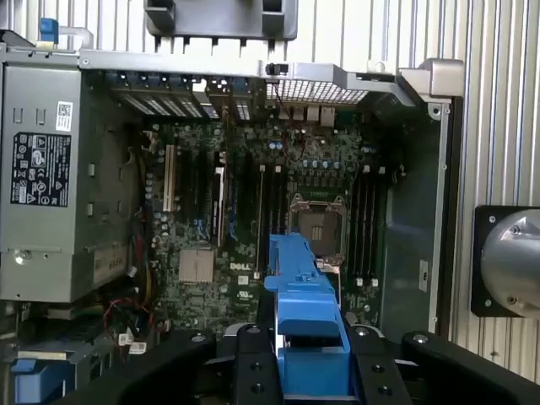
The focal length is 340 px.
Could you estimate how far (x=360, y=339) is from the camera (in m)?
0.110

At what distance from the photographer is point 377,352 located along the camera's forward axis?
101 mm

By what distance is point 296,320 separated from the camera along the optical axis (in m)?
0.109

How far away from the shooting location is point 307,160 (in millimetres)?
448

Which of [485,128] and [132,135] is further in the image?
[485,128]

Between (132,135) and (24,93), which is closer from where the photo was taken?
(24,93)

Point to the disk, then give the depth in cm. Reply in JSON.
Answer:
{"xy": [303, 317], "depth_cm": 11.0}

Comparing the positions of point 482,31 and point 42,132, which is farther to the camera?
point 482,31

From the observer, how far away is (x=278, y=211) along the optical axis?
448 mm

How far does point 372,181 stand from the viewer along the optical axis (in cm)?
45.1

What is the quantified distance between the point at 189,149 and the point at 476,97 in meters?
0.411

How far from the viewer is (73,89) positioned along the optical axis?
29.6 cm

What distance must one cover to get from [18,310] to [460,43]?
0.635m

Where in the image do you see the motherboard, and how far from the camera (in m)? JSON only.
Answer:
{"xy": [245, 211], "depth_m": 0.448}

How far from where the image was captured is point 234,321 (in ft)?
1.492

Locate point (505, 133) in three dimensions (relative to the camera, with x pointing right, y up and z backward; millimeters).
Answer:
(341, 106, -477)

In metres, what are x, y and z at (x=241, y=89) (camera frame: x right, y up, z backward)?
(-0.028, 0.116, -0.328)

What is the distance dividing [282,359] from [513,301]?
49.2cm

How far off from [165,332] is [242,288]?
12.1 cm
